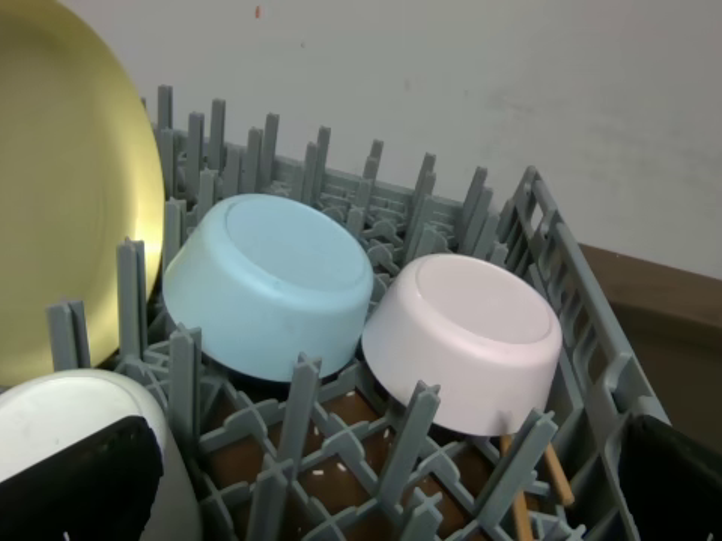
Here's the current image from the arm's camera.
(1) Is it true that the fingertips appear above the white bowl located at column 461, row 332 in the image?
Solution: no
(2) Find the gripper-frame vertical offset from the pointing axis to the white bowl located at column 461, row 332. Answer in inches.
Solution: 2.4in down
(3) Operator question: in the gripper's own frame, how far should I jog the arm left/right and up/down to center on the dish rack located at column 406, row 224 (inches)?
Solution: 1.0in to the right, 4.3in down
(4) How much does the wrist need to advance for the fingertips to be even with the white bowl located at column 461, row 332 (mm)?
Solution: 134mm
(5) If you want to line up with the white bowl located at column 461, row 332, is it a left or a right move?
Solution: right
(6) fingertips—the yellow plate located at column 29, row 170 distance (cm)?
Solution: 24.6cm
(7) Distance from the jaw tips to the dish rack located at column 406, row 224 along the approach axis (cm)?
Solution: 41.2cm
